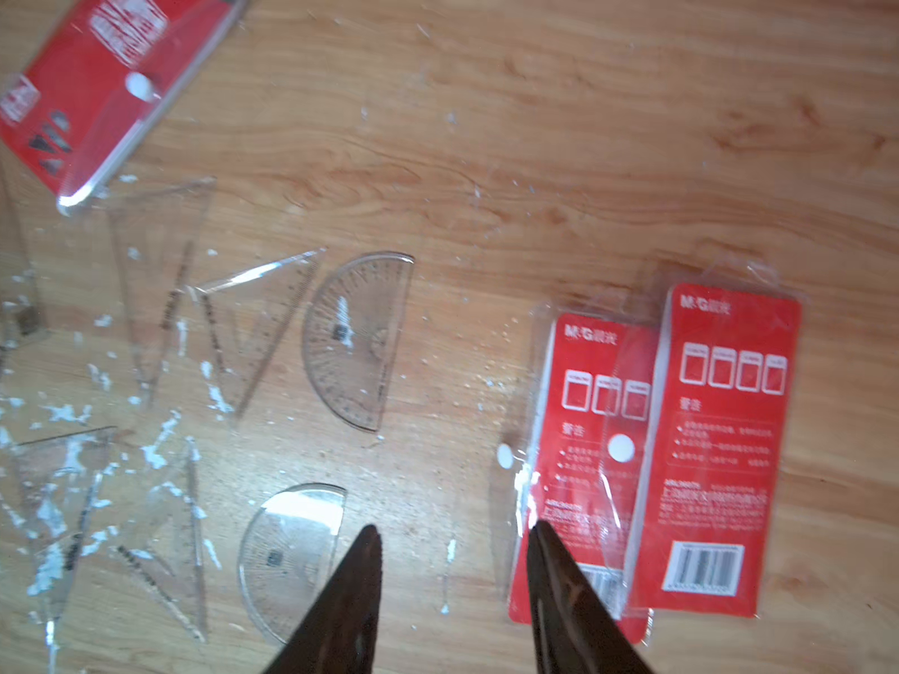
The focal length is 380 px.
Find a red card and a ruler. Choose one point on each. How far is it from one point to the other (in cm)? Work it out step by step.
Red card: pixel (590, 424), depth ≈ 20.2 cm
Ruler: pixel (358, 305), depth ≈ 22.4 cm
Difference in the image plane ≈ 14.3 cm
Depth difference = 22.4 - 20.2 = 2.2 cm
Distance = √(difference in the image plane² + depth difference²) = √(14.3² + 2.2²) = 14.5 cm
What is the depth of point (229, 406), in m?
0.23
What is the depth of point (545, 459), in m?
0.20
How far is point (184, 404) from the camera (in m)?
0.23
